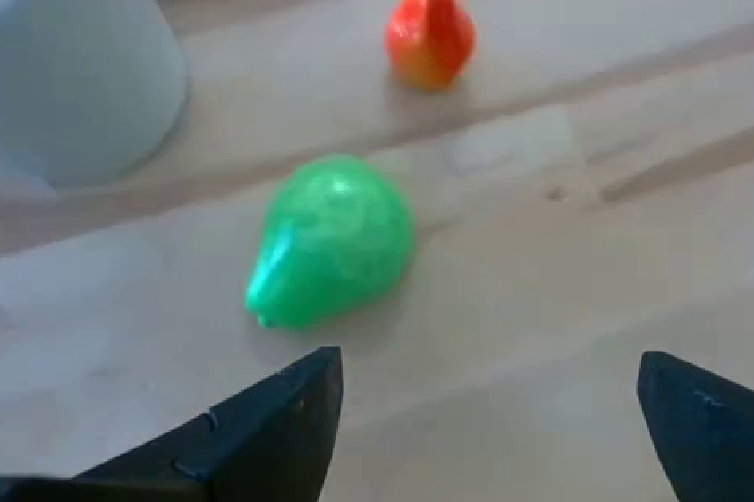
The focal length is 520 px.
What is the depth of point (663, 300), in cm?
18.9
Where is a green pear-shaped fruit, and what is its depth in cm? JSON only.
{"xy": [330, 243], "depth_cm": 15.9}
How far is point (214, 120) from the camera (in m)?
0.179
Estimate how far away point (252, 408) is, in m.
0.077
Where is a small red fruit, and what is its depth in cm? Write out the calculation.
Pixel: (431, 42)
Edges: (384, 44), (474, 44)
Size in the image = 474 - 384 = 90 px
Physical size ~ 3.0 cm
Distance from the camera = focal length * physical size / size in the image = 520 * 3.0 / 90 = 17.3 cm
